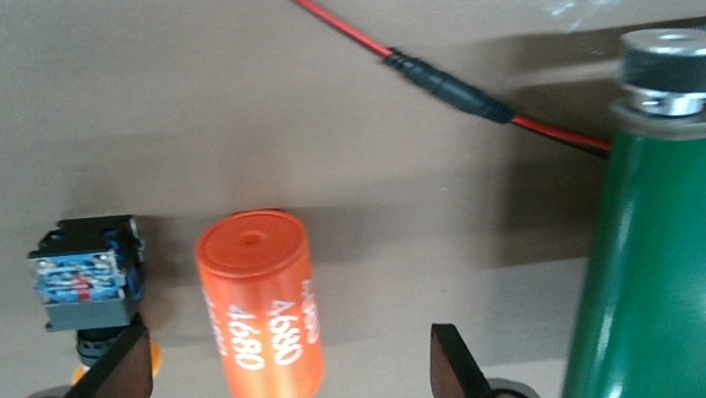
The in-plane displacement between the gripper axis and the orange cylinder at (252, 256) amounts to 1.8 cm to the left and 2.1 cm up.
